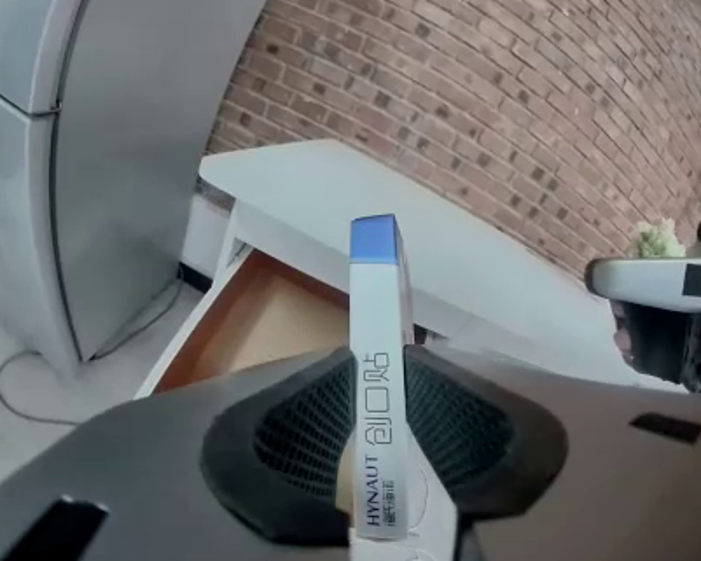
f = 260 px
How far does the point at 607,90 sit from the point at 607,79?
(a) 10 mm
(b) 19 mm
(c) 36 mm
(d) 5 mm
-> c
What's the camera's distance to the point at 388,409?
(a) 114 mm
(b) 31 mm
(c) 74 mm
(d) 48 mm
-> a
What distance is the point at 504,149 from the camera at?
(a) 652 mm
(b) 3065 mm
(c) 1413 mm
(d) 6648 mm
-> a
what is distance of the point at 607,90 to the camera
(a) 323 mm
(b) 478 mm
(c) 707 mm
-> b
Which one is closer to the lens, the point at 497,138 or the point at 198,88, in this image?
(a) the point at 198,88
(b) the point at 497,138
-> a
